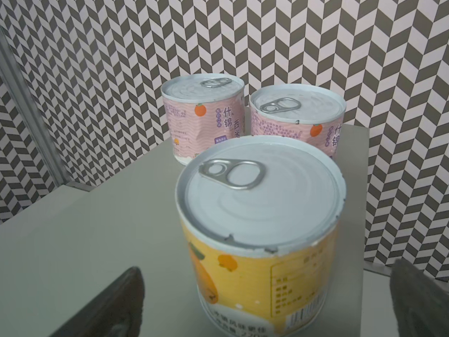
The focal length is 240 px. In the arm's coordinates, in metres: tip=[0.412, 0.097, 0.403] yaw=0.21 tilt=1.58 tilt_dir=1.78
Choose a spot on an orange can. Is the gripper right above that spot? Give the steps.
Orange can: at (262, 215)
Going straight down, the gripper lands at: (257, 281)
Error right in the picture ≈ 0.002 m
Error up in the picture ≈ 0.008 m
Picture right, in the arm's axes = (cos(yaw), sin(yaw)) = (cos(0.21), sin(0.21)) = (0.978, 0.208)
Picture up, in the arm's axes = (-sin(yaw), cos(yaw)) = (-0.208, 0.978)
Move = error right × picture right + error up × picture up = 0.002 × (0.978, 0.208) + 0.008 × (-0.208, 0.978) = (0.000, 0.008) m
Goal = tip + move = (0.412, 0.097) + (0.000, 0.008) = (0.412, 0.105) m
Length of the move = √(0.000² + 0.008²) = 0.008 m
Lined up (within 0.02 m)? 0.008 < 0.02, so yes
